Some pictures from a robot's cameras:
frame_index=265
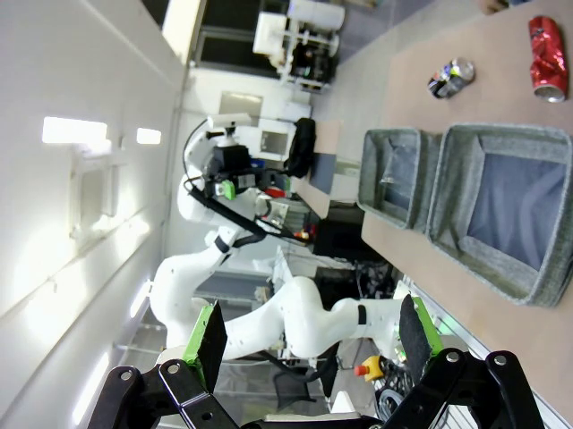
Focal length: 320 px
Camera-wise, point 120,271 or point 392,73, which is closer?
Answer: Point 392,73 is nearer the lens.
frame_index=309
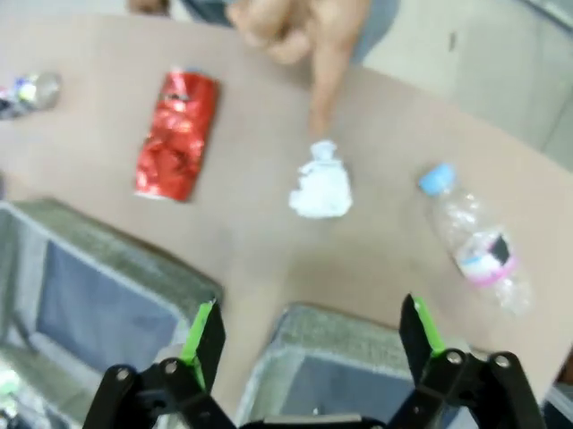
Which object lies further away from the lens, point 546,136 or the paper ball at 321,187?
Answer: I'd go with point 546,136.
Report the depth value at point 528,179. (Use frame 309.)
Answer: 0.9 ft, roughly.
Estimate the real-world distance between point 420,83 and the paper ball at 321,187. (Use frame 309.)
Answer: I'd say 3.6 ft.
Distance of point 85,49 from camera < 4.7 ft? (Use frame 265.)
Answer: no
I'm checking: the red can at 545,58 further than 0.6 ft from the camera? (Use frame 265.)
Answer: yes
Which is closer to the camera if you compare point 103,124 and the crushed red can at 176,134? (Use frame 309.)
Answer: The crushed red can at 176,134, it seems.
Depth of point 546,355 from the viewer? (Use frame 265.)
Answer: Roughly 1.1 ft.
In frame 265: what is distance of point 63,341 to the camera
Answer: About 7.2 ft from the camera.
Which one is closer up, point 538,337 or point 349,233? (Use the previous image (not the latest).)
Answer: Point 538,337 is closer.
